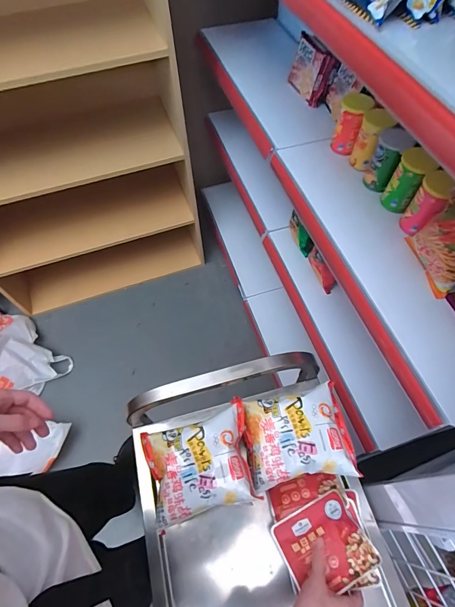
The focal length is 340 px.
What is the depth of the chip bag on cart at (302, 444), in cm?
56.2
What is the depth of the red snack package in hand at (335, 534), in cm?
54.0
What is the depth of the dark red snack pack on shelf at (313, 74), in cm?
91.0
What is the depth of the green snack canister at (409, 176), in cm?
68.7
